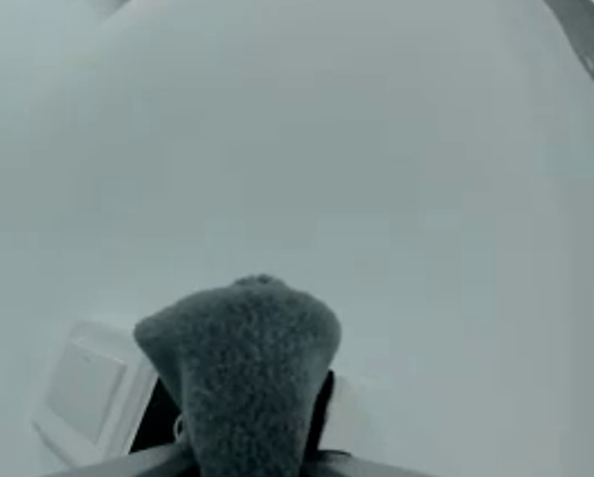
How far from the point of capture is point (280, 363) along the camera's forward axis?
0.081m

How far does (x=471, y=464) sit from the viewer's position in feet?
0.279

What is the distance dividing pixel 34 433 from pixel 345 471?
214 mm

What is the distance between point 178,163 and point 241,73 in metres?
0.113

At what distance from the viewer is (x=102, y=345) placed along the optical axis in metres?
0.170

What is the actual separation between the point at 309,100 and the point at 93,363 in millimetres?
216

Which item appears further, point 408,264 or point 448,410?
point 408,264

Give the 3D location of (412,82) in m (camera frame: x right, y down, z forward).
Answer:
(0.070, -0.093, 0.194)

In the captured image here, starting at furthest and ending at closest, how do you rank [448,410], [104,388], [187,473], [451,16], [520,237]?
1. [451,16]
2. [104,388]
3. [520,237]
4. [448,410]
5. [187,473]

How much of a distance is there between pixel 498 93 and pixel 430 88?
1.46 inches

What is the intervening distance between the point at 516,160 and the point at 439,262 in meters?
0.059

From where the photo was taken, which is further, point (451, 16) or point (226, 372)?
point (451, 16)

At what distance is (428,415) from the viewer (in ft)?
0.324

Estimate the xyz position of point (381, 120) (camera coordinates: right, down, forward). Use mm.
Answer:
(47, -65, 186)

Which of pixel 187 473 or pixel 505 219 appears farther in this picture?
pixel 505 219

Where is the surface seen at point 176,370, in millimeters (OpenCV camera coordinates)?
(-32, 35, 82)

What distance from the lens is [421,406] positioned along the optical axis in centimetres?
10.1

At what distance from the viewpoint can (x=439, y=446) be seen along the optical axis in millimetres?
92

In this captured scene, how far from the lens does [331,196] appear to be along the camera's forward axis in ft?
0.554

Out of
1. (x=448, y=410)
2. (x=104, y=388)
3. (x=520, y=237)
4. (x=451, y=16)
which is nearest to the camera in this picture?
(x=448, y=410)

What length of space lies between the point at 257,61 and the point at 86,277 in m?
0.242

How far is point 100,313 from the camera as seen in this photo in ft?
0.644

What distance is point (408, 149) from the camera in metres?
0.165
